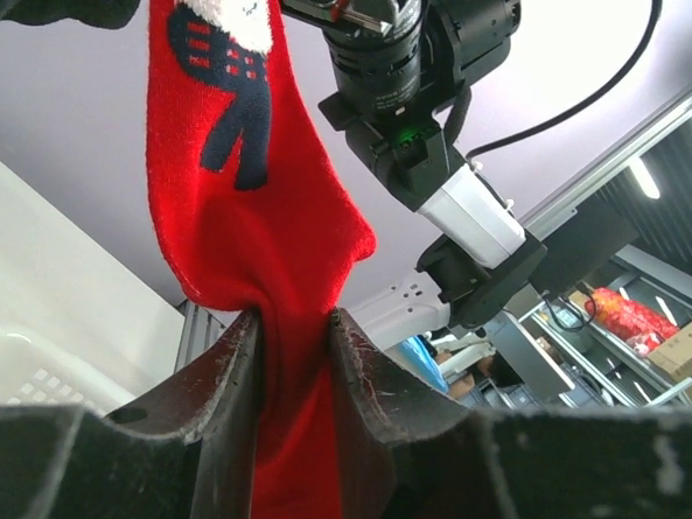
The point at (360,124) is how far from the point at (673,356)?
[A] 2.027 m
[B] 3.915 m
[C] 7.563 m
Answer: [B] 3.915 m
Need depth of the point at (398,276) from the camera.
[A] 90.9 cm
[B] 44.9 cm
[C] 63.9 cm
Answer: [A] 90.9 cm
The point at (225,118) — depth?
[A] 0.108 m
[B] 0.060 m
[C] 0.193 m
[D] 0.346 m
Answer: [A] 0.108 m
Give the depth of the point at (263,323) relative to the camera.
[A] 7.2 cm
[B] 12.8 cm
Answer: [B] 12.8 cm
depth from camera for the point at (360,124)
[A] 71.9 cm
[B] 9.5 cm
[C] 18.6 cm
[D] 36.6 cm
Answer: [D] 36.6 cm
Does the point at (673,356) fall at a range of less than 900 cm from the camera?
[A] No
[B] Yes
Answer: [B] Yes
